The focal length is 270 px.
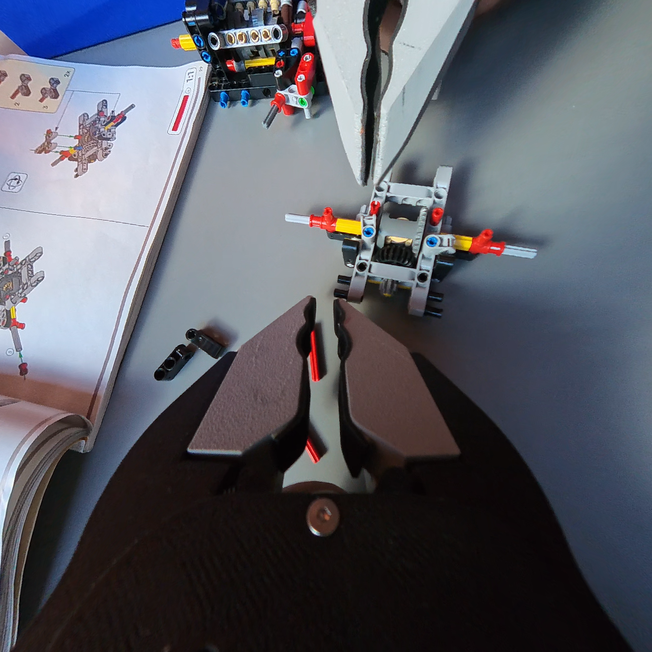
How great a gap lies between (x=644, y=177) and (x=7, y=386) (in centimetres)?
39.7

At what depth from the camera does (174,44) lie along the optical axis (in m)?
0.193

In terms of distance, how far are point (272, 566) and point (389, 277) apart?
0.127 metres

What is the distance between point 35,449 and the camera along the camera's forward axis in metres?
0.132

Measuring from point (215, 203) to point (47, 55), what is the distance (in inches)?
8.55

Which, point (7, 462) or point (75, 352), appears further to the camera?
point (75, 352)

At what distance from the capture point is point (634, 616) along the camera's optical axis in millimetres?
118

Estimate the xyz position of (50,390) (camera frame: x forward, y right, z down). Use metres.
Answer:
(0.162, -0.164, 0.038)

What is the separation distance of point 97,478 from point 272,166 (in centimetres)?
21.8

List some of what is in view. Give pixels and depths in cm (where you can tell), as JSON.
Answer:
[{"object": "small grey frame assembly", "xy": [398, 247], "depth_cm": 14.5}, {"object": "thin red axle", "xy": [315, 356]}, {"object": "larger black assembly", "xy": [254, 53], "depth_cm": 18.8}, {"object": "open instruction booklet", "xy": [88, 211], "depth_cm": 18.8}]

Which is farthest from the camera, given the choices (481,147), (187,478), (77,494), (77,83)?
(77,83)

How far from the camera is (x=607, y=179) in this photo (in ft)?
0.528

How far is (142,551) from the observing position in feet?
0.149

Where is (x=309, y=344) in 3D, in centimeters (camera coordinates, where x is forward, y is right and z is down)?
(11.4, -0.7, 0.8)

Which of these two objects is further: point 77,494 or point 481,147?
point 481,147

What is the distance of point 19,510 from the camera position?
0.414ft

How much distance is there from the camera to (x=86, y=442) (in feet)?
0.503

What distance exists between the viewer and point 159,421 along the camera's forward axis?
0.071m
